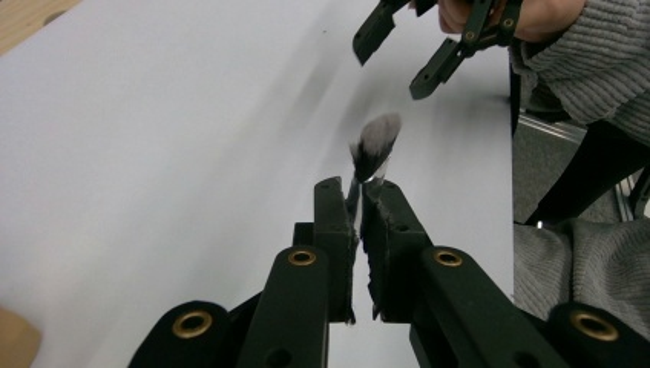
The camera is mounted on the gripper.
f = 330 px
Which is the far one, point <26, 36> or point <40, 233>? point <26, 36>
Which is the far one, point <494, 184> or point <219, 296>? point <494, 184>
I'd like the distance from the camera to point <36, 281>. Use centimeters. approximately 21.7 centimeters
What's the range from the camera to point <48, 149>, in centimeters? approximately 27.0 centimeters
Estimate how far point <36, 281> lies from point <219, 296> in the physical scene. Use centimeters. approximately 12.0 centimeters
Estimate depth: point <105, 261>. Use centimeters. approximately 23.0 centimeters
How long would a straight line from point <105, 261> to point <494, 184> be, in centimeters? approximately 33.5 centimeters
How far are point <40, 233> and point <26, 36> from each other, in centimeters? approximately 26.3 centimeters
